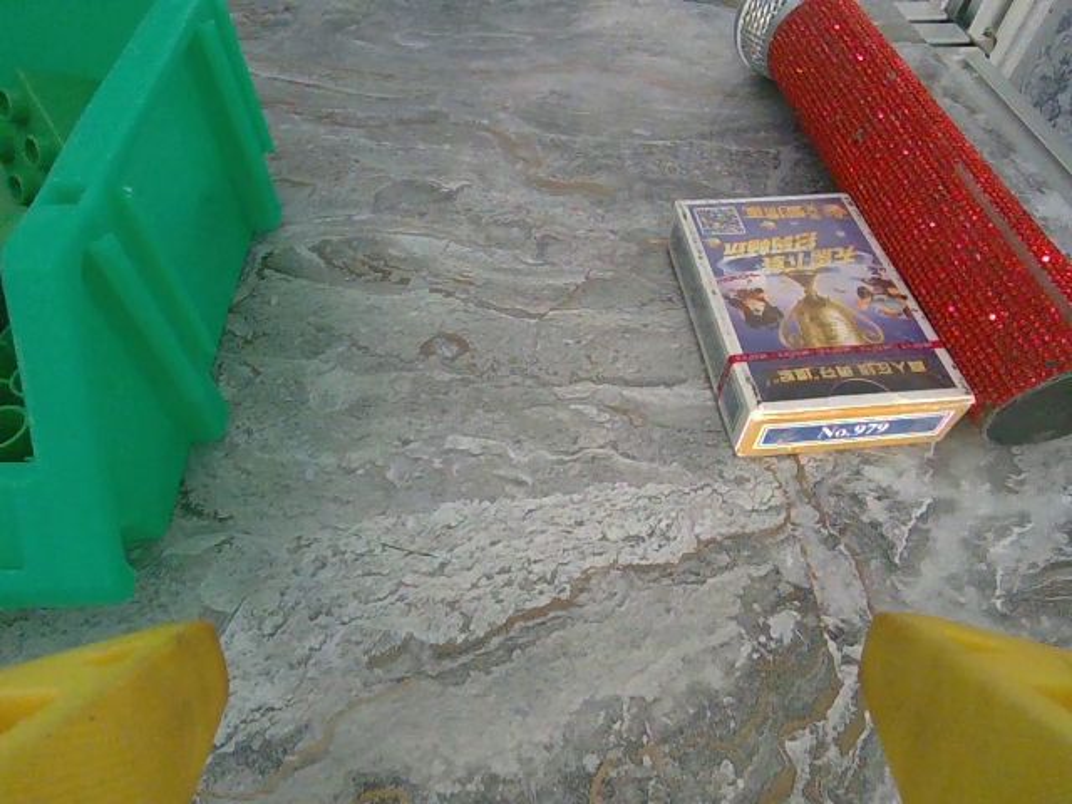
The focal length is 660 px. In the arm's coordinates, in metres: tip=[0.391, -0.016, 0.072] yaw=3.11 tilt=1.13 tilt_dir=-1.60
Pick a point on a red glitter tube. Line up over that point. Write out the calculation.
Red glitter tube: at (989, 277)
Spot straight below the gripper: (545, 740)
Offset right in the picture ≈ 0.118 m
Offset up in the picture ≈ 0.101 m
Picture right, in the arm's axes = (cos(yaw), sin(yaw)) = (cos(3.11), sin(3.11)) = (-1.000, 0.032)
Picture up, in the arm's axes = (-sin(yaw), cos(yaw)) = (-0.032, -1.000)
Move = offset right × picture right + offset up × picture up = 0.118 × (-1.000, 0.032) + 0.101 × (-0.032, -1.000) = (-0.121, -0.097) m
New position = tip + move = (0.391, -0.016) + (-0.121, -0.097) = (0.270, -0.113) m
Distance to move = √((-0.121)² + (-0.097)²) = 0.155 m
Lined up already (within 0.02 m)? 0.155 ≥ 0.02, so no
